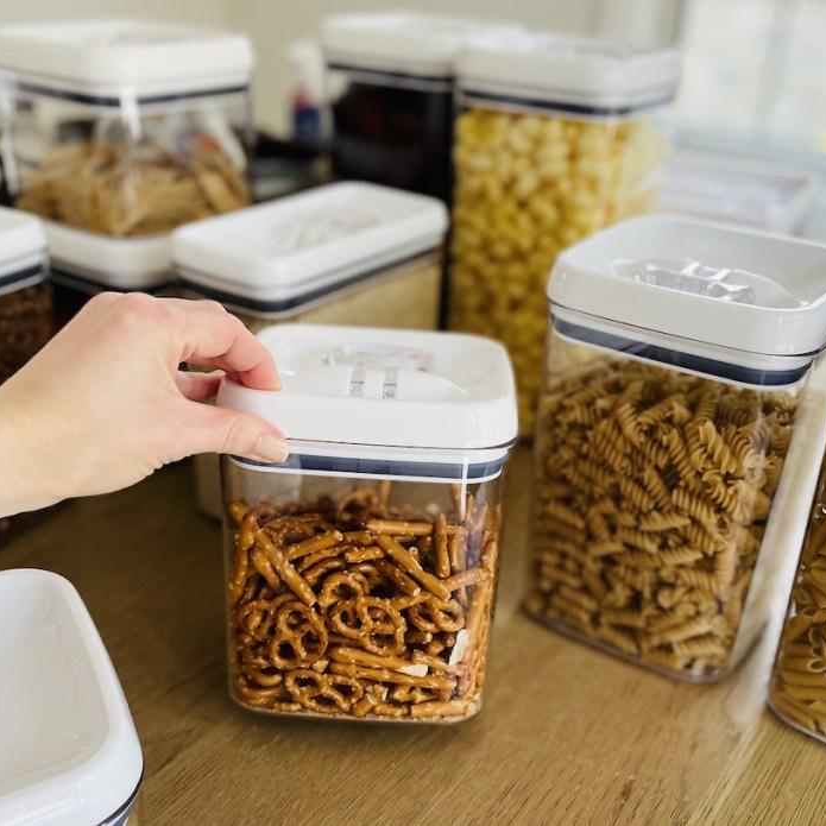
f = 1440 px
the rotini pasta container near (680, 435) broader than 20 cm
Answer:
No
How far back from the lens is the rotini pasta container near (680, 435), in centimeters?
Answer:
64.2
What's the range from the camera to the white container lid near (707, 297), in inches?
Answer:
24.3
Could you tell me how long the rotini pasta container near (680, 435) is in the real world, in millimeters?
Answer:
201
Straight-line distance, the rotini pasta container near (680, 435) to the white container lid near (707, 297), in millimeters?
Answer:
65
